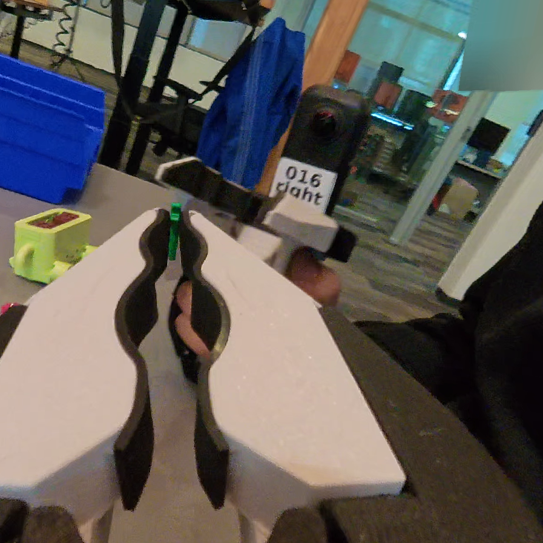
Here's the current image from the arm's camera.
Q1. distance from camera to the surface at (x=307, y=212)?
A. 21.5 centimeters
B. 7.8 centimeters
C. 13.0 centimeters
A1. A

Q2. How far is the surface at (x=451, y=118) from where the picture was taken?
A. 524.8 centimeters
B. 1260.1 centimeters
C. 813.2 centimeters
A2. A

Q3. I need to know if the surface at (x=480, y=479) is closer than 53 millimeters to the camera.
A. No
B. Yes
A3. A

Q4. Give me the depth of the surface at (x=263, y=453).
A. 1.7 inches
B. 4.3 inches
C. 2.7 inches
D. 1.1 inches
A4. C

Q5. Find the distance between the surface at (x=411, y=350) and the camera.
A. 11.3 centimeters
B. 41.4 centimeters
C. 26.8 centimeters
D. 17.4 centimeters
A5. B

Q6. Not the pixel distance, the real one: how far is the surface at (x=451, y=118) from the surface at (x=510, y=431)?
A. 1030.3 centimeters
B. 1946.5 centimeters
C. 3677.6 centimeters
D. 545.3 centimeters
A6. D

